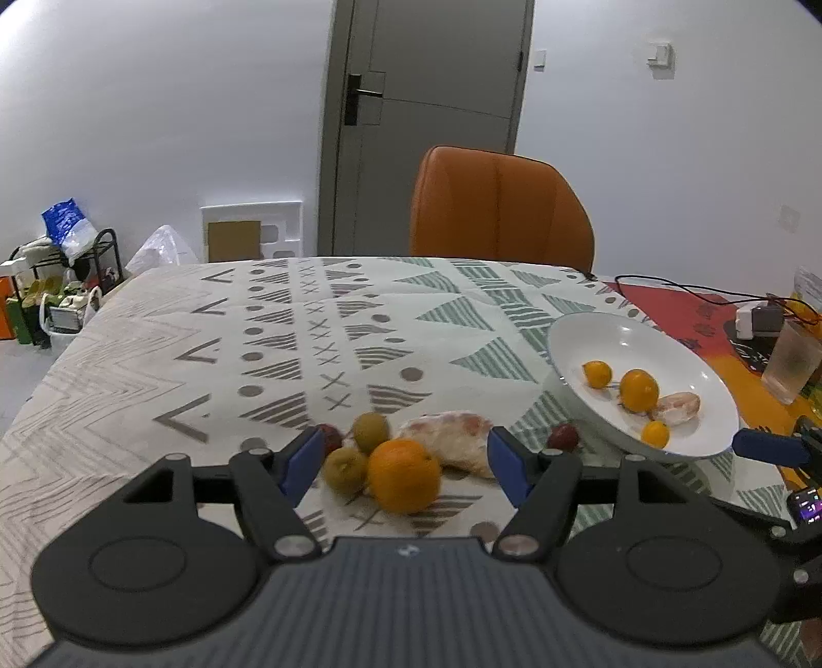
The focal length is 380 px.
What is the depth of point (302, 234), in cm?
163.7
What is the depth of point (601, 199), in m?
1.15
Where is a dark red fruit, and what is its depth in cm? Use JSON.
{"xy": [563, 437], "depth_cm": 24.6}
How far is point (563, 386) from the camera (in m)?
0.27
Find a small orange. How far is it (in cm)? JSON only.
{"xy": [637, 386], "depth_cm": 28.2}
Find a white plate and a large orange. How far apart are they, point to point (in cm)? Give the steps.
White plate: at (620, 341), depth ≈ 36.4 cm
Large orange: at (404, 474), depth ≈ 19.5 cm
Gap across the image ≈ 24.0 cm
Depth gap = 36.4 − 19.5 = 16.9 cm
Total distance = √(gap across the image² + depth gap²) = √(24.0² + 16.9²) = 29.4 cm
